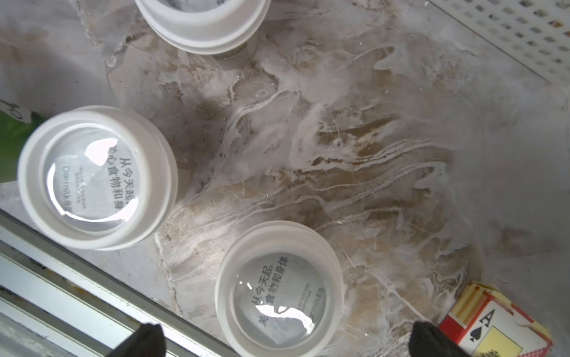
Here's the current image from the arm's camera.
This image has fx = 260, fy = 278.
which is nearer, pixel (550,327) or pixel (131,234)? In the depth comparison of pixel (550,327) and pixel (131,234), the closer one is pixel (131,234).
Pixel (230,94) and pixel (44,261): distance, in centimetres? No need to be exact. Pixel (230,94) and pixel (44,261) are 19 centimetres apart.
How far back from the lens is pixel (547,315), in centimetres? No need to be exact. The distance between the lens and pixel (547,315) is 22 centimetres.
